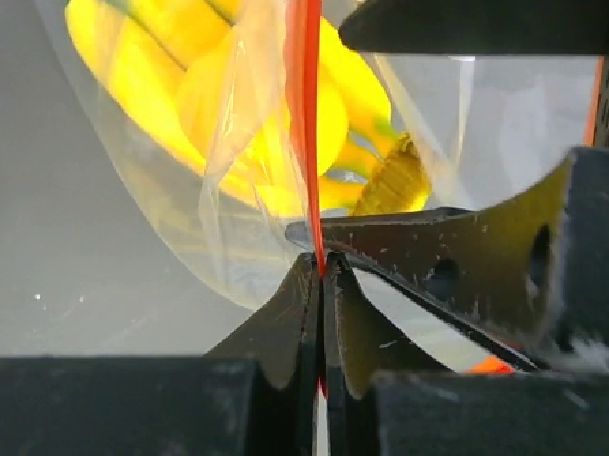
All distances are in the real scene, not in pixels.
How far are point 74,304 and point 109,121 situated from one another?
0.099 meters

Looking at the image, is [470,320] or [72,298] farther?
[72,298]

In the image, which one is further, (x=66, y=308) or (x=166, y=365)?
(x=66, y=308)

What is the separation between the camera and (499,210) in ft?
0.237

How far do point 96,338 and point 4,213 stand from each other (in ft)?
0.269

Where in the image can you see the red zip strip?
(309, 74)

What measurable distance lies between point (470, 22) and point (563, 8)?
24 millimetres

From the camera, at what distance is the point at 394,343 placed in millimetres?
85

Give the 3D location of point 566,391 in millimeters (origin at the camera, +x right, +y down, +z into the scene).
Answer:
(16, 10, 33)

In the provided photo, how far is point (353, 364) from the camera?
0.077 m

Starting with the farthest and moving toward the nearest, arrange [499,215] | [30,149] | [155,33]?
[30,149] → [155,33] → [499,215]

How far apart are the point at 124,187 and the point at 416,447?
28.2 centimetres

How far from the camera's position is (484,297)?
0.237ft

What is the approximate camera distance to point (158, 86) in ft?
0.801

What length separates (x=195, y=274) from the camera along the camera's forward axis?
0.316 metres

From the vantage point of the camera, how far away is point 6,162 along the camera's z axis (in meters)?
0.265

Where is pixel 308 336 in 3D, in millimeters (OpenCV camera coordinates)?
(1, 18, 90)

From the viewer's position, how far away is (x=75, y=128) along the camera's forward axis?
27.6 centimetres
